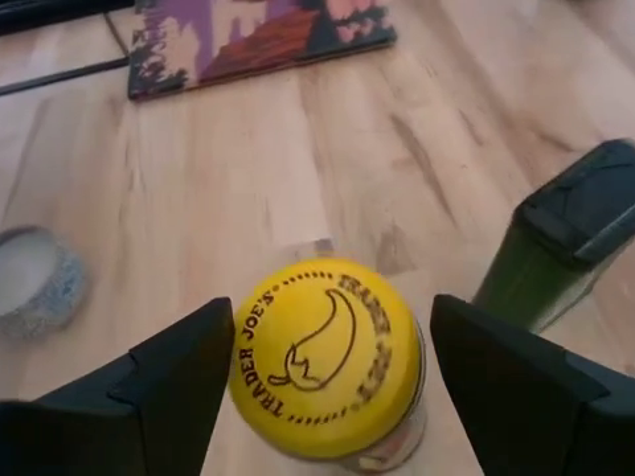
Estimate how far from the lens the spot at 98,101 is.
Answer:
34.3cm.
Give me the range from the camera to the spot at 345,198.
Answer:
26.3cm.
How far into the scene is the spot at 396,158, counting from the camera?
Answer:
27.6cm.
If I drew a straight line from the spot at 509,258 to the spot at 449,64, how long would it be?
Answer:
20.9cm.
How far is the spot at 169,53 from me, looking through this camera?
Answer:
35.3cm.
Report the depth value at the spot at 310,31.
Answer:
34.7cm.
